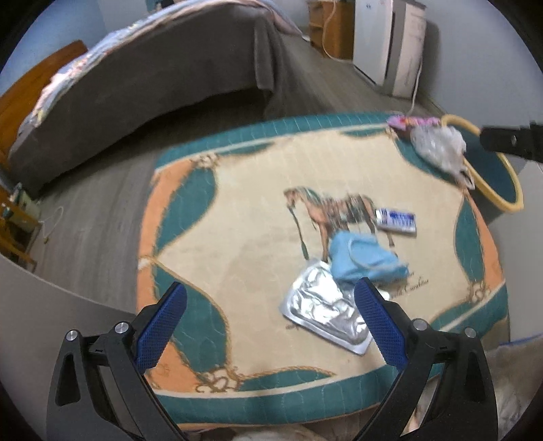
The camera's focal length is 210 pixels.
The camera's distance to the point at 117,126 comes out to 63.9cm.
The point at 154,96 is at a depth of 57.9cm.
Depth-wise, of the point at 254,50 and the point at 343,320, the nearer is the point at 343,320.
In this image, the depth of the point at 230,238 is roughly 24.1cm.
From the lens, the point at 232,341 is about 18.3cm away.
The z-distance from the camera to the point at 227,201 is 26.9cm.
